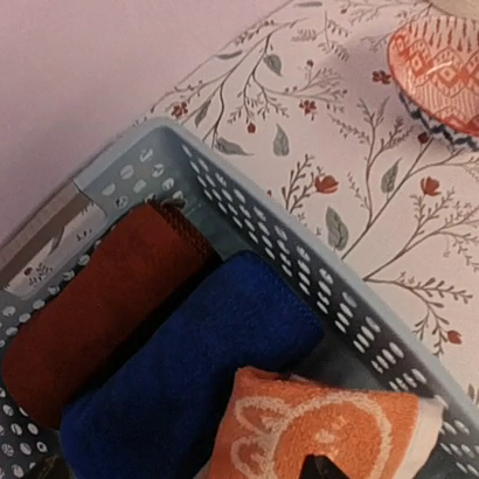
If the orange towel seen at 379,435 were dragged vertically to the bottom of the photo, would the bottom-right quarter contain it?
[1] yes
[2] no
1

If this photo were cropped to just its right half, would most of the orange towel seen at 379,435 survive the crop?
[1] no
[2] yes
2

